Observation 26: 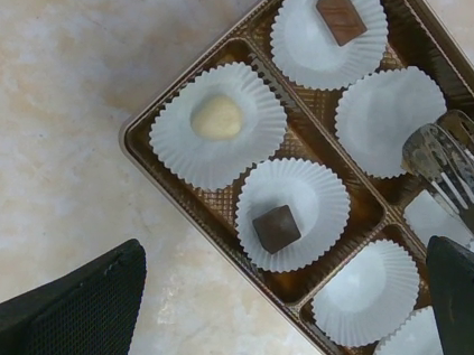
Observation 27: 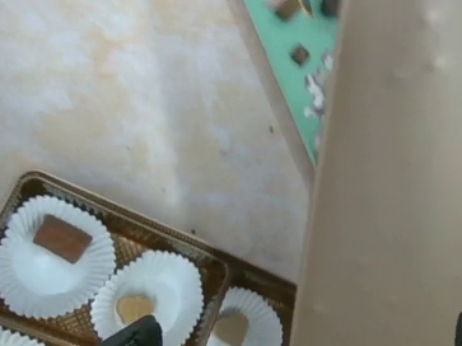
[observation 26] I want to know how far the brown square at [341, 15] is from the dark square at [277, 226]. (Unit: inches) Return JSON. {"result_in": 6.0}
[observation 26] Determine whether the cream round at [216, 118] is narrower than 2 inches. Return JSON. {"result": true}
